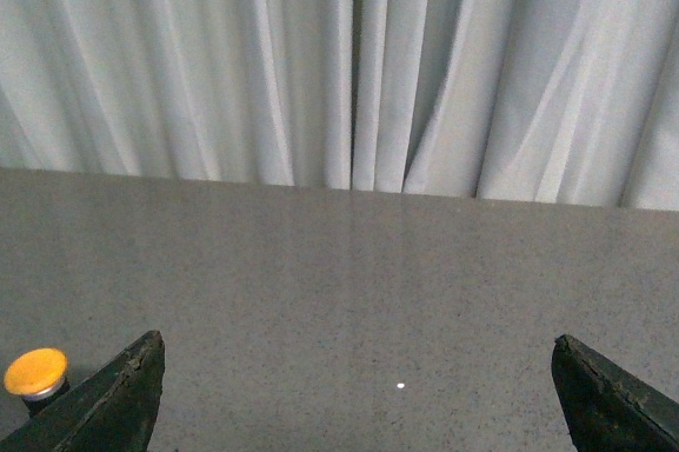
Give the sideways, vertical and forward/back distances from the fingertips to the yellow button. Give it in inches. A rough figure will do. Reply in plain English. The move is 8 in left, 6 in down and 6 in forward.
